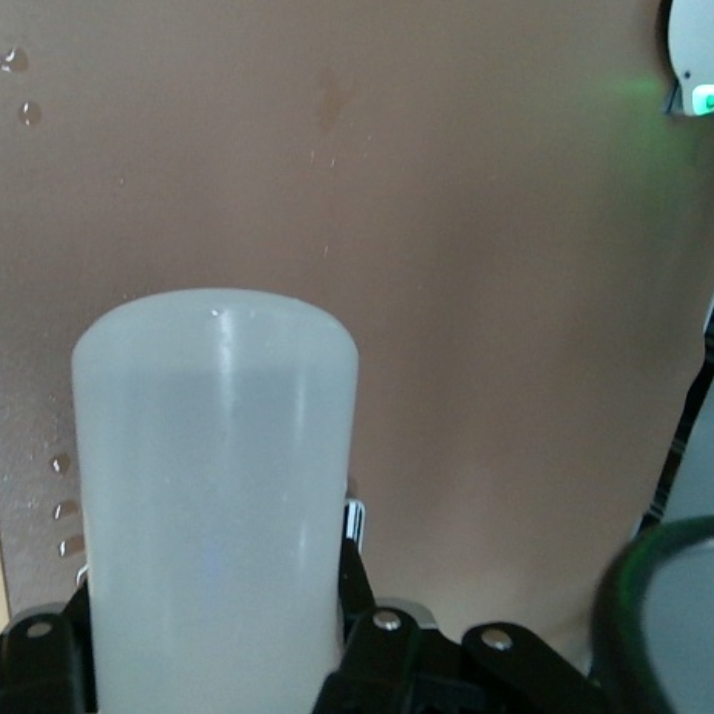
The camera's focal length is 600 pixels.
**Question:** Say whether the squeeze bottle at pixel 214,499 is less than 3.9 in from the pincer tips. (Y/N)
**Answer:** Y.

